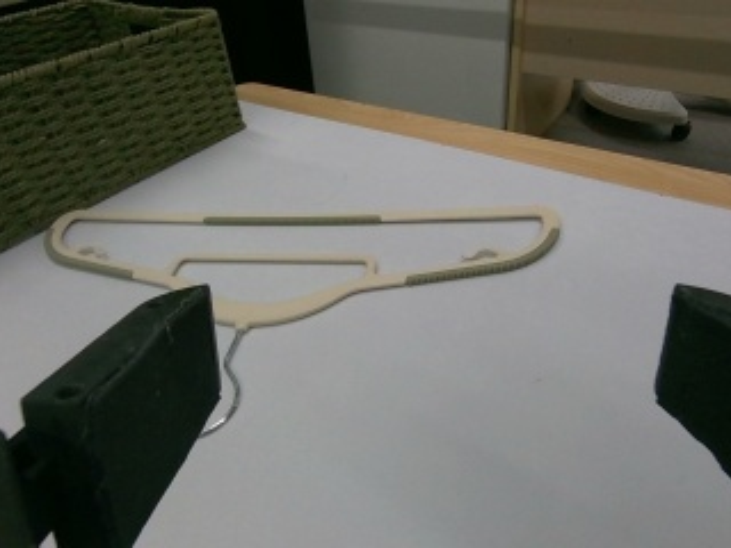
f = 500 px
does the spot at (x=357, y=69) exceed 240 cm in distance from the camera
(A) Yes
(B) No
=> B
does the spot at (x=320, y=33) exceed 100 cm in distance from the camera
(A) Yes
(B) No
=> A
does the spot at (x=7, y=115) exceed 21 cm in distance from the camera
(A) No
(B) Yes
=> B
